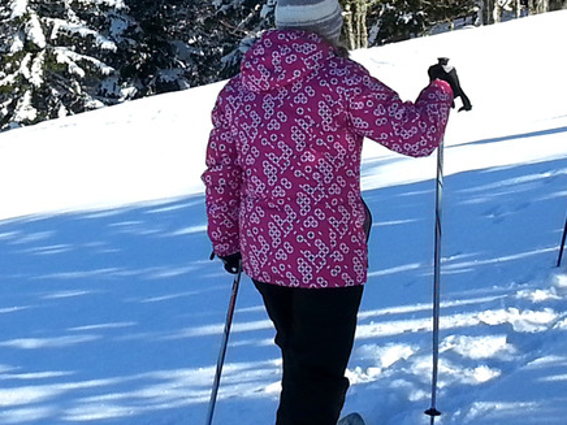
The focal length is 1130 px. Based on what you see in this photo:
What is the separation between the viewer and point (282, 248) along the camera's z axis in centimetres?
290

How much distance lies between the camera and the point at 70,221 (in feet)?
27.9

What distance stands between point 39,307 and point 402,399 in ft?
8.70

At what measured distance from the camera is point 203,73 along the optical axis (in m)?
32.9

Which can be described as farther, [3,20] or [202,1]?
[202,1]

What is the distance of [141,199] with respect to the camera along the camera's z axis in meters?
9.02

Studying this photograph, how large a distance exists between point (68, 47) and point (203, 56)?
5.59 meters

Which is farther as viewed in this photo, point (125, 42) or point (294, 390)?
point (125, 42)

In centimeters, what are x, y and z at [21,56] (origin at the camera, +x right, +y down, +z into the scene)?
(-637, -379, 2703)

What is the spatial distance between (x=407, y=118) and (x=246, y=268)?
0.62m

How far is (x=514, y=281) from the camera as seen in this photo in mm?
4876

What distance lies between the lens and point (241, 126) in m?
2.89

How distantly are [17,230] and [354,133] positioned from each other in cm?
609

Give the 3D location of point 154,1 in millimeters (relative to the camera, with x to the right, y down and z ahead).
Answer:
(-3585, -5784, 30911)

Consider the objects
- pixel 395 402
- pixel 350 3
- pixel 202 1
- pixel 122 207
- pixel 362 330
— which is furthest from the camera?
pixel 202 1

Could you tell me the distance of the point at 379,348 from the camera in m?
4.36

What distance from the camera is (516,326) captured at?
14.2 feet

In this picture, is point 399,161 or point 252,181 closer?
point 252,181

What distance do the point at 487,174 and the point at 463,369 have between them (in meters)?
3.70

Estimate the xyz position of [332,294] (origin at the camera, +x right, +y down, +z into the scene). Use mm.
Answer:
(122, 211, 2920)

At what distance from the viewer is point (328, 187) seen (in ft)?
9.46

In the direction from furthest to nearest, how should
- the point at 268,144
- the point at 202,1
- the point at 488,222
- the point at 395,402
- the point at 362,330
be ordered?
the point at 202,1 → the point at 488,222 → the point at 362,330 → the point at 395,402 → the point at 268,144

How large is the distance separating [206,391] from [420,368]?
31.6 inches
